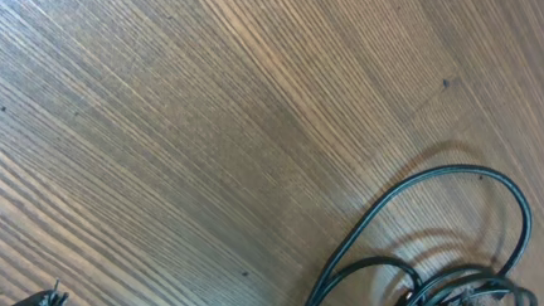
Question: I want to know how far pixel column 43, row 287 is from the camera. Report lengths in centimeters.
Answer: About 22.0 centimeters from the camera.

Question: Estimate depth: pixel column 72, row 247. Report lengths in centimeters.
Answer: It's 21.9 centimeters away.

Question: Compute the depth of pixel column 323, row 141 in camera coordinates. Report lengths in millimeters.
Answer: Depth: 253 millimeters.

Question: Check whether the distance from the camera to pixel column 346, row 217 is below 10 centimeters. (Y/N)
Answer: N

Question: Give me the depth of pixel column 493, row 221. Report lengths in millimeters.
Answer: 323 millimeters.

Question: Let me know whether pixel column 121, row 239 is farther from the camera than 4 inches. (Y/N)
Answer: Y

